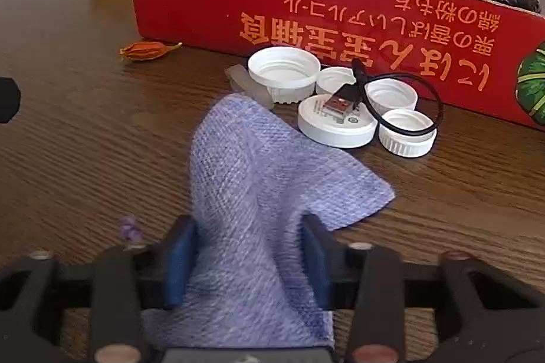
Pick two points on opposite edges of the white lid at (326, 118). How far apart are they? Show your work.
True size ≈ 3.9 cm
Edges: (298, 109), (372, 135)
Size in pixels = sqrt((372 - 298)^2 + (135 - 109)^2) = 78 px
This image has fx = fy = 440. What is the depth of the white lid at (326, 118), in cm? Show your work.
Distance = focal length * true size / size in pixels = 440 * 3.9 / 78 = 22.0 cm
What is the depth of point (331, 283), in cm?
9.2
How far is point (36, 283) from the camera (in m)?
0.07
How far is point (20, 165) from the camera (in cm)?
20.6
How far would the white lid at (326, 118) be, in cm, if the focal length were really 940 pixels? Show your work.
Distance = focal length * true size / size in pixels = 940 * 3.9 / 78 = 47.0 cm
